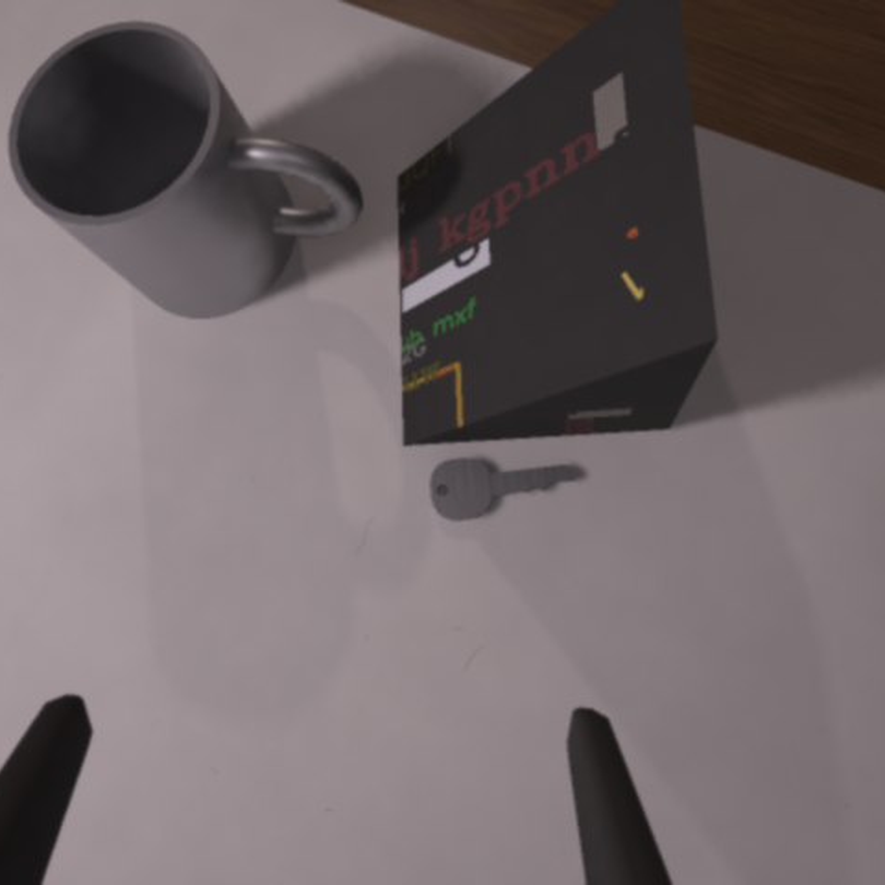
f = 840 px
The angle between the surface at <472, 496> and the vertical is 90 deg.
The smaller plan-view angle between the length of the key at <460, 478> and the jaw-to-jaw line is 6 deg.
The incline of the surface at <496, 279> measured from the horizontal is 45 deg.
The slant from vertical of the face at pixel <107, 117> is 0 deg.
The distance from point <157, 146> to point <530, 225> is 16 cm.
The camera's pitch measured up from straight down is 15 deg.
